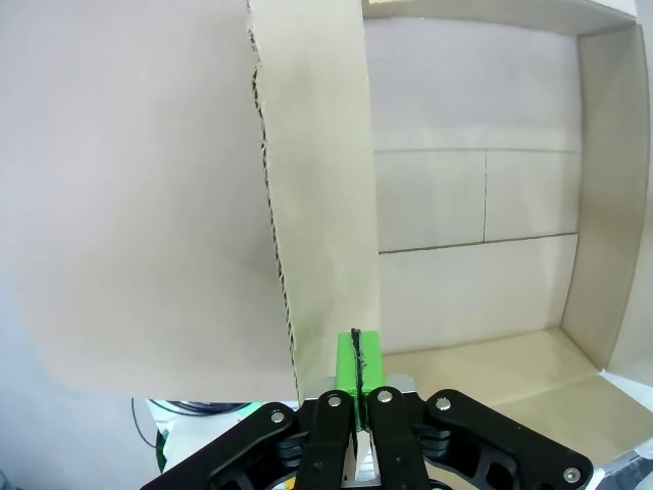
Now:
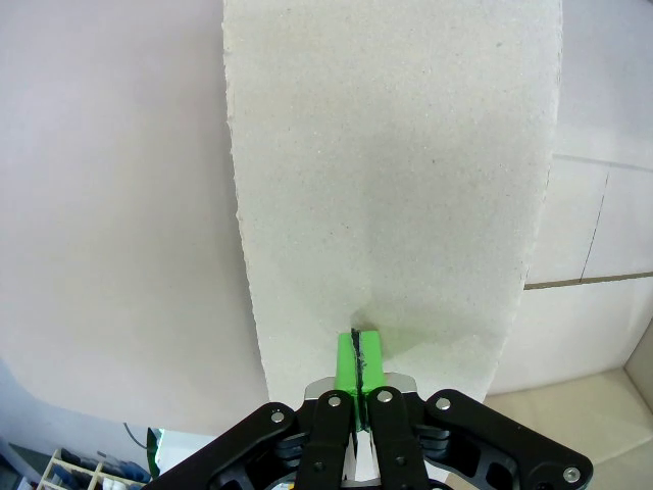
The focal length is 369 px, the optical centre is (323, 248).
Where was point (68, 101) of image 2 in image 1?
[116, 138]
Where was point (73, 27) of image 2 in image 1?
[118, 89]
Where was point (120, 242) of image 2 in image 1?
[149, 234]
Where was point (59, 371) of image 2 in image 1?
[89, 352]
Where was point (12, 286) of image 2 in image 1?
[58, 278]
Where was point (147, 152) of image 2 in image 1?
[170, 171]
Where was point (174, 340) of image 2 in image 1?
[185, 308]
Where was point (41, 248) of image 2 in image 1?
[87, 244]
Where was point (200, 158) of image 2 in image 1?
[204, 173]
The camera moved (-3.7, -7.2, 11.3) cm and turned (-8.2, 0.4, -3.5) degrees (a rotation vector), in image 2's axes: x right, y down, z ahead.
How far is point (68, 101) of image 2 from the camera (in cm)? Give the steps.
In image 1: (116, 138)
Lens distortion: too large to triangulate
Depth ~ 18.8 cm
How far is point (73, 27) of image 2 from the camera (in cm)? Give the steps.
In image 1: (118, 89)
Lens distortion: too large to triangulate
Depth ~ 16.4 cm
